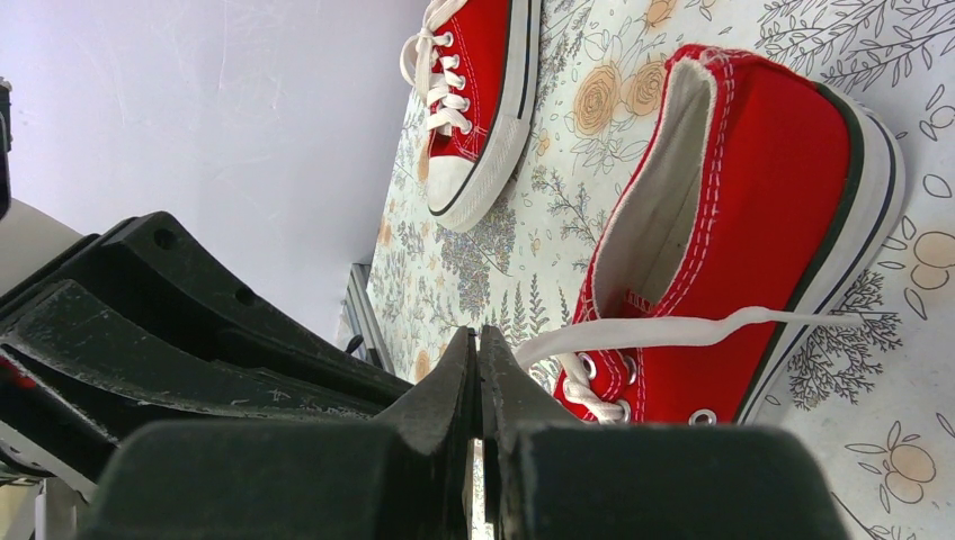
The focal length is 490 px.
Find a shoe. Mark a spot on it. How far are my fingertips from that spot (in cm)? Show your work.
Where the fingertips would meet: pixel (479, 335), depth: about 14.9 cm
Shoe: pixel (757, 210), depth: about 13.0 cm
Forward = object depth - fingertip depth = 13.0 - 14.9 = -1.9 cm
Right of the fingertips: about 7.5 cm
Down from the fingertips: about -3.6 cm
Straight-line distance = sqrt(forward^2 + right^2 + down^2) = sqrt((-1.9)^2 + 7.5^2 + (-3.6)^2) = 8.5 cm
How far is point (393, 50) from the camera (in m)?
0.66
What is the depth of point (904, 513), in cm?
13.6
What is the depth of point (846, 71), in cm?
15.9
